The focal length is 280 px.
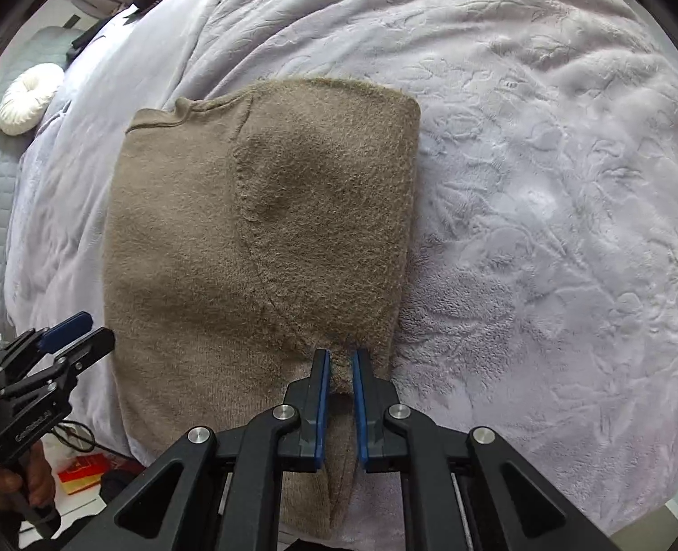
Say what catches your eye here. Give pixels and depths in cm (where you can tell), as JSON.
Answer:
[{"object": "white round cushion", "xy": [30, 100]}, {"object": "taupe knit sweater", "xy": [190, 253], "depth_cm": 13.2}, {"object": "plush lilac blanket", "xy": [550, 208], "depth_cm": 11.2}, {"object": "red box", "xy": [84, 473]}]

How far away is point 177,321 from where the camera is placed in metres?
0.131

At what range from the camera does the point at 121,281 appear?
5.42 inches

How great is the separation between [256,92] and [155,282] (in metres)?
0.129

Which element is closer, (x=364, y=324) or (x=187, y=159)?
(x=364, y=324)

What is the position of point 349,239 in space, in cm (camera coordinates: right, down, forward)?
(0.5, -1.5, 12.0)

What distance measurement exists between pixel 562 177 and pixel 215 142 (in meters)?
0.210

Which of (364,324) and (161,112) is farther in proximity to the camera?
(161,112)

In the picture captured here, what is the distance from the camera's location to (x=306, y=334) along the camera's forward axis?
4.82 inches

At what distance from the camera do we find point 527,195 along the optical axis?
0.117 metres

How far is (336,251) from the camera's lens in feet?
0.396

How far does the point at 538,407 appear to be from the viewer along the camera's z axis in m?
0.101

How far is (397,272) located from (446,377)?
0.187 feet

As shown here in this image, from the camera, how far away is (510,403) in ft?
0.352

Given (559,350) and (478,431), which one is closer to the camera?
(478,431)

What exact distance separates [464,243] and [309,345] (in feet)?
0.290

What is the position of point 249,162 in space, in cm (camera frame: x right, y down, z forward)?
(-4.6, -5.9, 13.0)

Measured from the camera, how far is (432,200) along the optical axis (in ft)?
0.430
